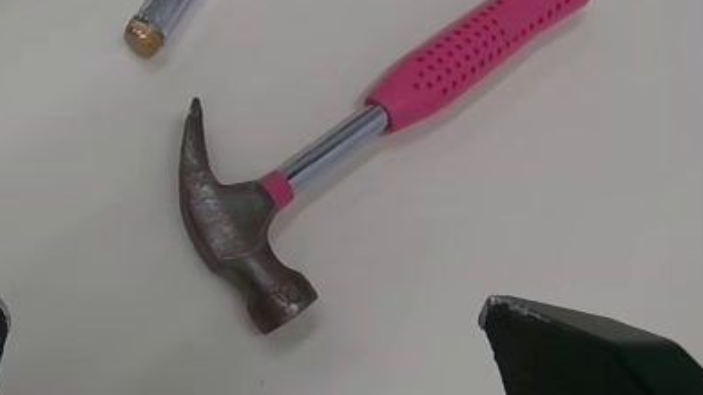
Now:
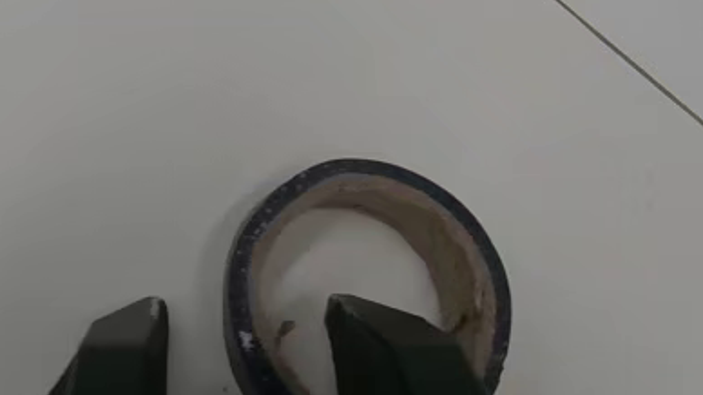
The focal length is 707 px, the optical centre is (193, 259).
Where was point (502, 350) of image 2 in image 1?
out of view
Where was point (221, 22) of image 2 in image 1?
out of view
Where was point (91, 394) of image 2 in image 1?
on the gripper
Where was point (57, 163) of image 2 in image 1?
out of view
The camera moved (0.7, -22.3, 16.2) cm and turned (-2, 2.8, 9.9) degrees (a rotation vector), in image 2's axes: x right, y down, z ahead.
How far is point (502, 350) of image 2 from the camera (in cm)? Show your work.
Match in image 1: out of view, so can't triangulate
Estimated depth ≈ 10.1 cm
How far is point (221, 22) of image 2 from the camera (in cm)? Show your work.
Match in image 1: out of view, so can't triangulate
Estimated depth ≈ 12.6 cm
